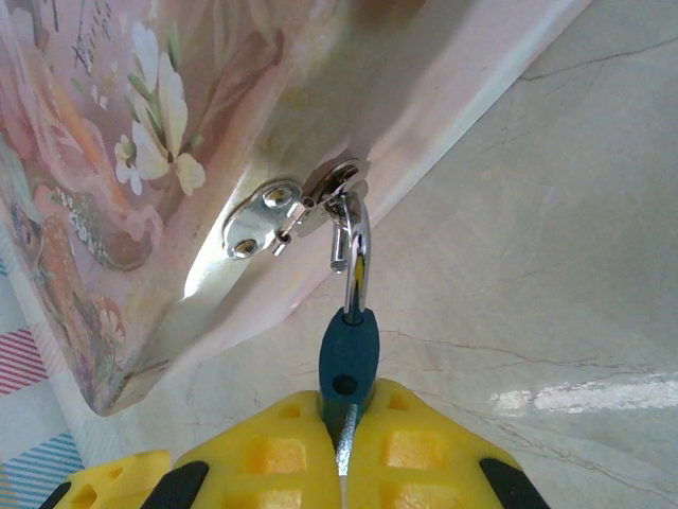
Measured from the camera, the tiny blue-bodied padlock at column 348, row 355 is 8 cm away.
By my estimate, the small silver metal hasp at column 265, row 217 is 8 cm from the camera.
The distance from the small silver metal hasp at column 265, row 217 to the tiny blue-bodied padlock at column 348, row 355 is 3 cm.
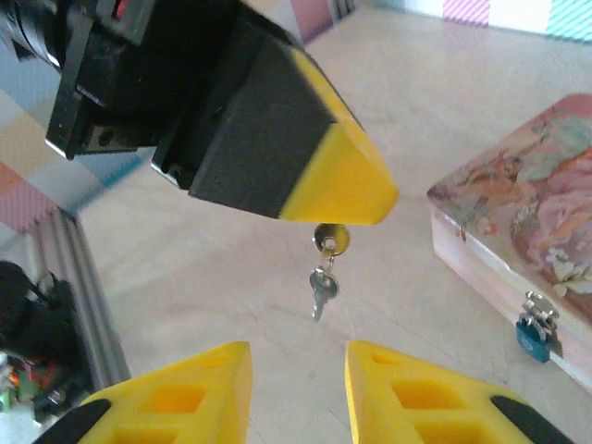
Measured from the camera, point column 536, row 361 is 29 cm away.
By my estimate, the pink box at column 533, row 217 is 27 cm from the camera.
The distance from the blue padlock at column 534, row 335 to the key at column 328, row 240 is 22 cm.
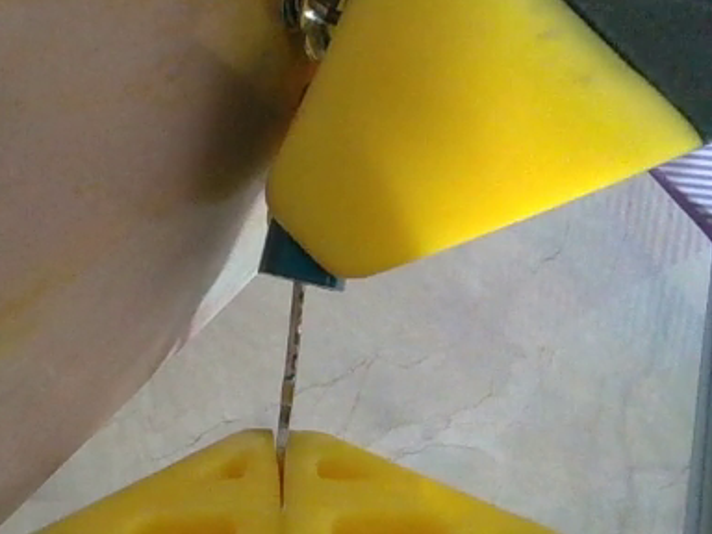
Measured from the camera, the small blue padlock at column 297, row 258 is 9 cm away.
By my estimate, point column 701, row 507 is 38 cm from the camera.
The distance from point column 477, row 505 to the small blue padlock at column 297, row 258 is 3 cm.
